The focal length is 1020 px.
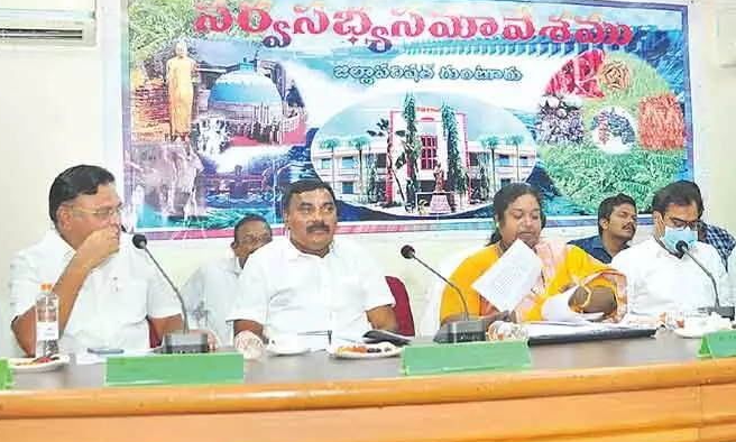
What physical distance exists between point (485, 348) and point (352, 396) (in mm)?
330

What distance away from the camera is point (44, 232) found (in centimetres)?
518

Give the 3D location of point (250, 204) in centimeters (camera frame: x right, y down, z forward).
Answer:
(-62, -9, 546)

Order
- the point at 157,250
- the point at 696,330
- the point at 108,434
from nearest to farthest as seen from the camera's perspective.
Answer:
the point at 108,434
the point at 696,330
the point at 157,250

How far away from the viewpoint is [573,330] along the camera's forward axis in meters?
3.00

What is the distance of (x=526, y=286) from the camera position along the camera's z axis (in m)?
3.92

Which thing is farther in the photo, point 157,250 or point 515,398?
point 157,250

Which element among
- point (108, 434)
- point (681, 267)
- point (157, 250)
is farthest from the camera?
point (157, 250)

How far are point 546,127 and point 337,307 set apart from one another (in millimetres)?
2562

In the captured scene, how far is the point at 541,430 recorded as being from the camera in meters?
2.09

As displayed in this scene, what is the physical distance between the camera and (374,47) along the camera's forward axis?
568 centimetres

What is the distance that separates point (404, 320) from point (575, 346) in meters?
2.26

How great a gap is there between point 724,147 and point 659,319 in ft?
11.6

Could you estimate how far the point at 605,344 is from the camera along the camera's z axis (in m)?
2.73

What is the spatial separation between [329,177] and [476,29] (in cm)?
123

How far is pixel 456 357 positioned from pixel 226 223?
3421 mm

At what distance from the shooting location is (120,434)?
6.61 feet

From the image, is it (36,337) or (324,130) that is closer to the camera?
(36,337)

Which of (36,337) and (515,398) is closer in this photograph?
(515,398)

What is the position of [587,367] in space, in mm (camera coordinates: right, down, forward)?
(473, 315, 2196)

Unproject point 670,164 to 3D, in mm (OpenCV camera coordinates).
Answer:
(1872, -350, 6227)

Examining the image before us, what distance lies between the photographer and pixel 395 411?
204cm

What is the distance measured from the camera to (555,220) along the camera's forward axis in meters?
5.98
